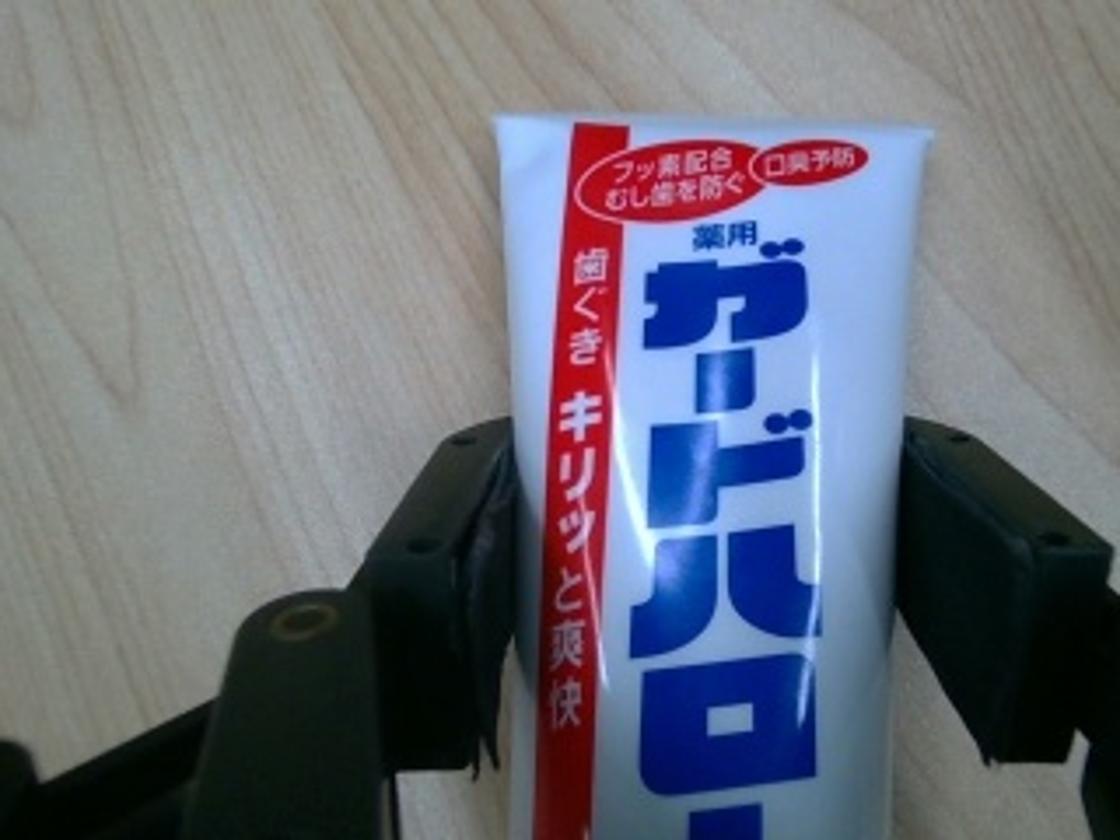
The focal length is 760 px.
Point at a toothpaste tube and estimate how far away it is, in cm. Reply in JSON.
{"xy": [708, 236], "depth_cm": 8.3}
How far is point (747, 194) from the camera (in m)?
0.08
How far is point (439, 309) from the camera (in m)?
0.11
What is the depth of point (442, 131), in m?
0.12
